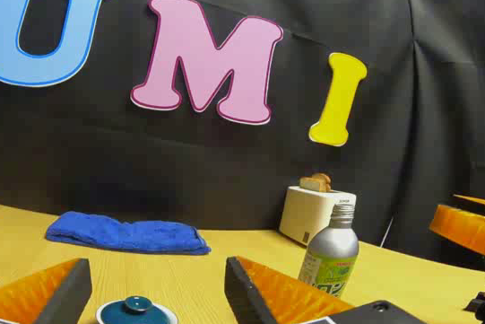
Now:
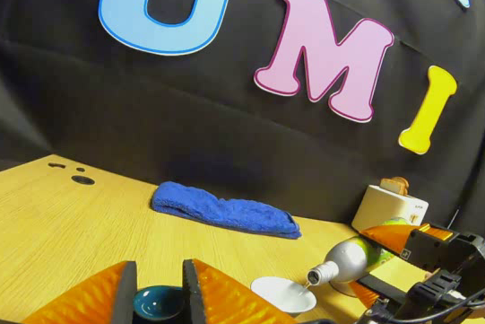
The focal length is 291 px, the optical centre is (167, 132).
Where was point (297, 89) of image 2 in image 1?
[178, 101]
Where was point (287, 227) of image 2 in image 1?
[191, 243]
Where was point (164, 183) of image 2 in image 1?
[65, 213]
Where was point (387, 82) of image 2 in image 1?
[283, 78]
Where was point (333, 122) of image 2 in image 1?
[228, 129]
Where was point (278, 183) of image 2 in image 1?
[181, 200]
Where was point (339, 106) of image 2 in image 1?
[229, 112]
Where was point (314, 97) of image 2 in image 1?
[199, 107]
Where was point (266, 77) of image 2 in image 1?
[143, 94]
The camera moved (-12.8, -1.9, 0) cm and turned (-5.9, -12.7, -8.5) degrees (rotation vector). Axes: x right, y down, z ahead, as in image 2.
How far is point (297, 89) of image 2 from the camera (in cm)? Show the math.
Match in image 1: (178, 101)
Lens distortion: too large to triangulate
Depth by eye ≈ 68.4 cm
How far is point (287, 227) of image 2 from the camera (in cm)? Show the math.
Match in image 1: (191, 243)
Lens distortion: too large to triangulate
Depth by eye ≈ 59.6 cm
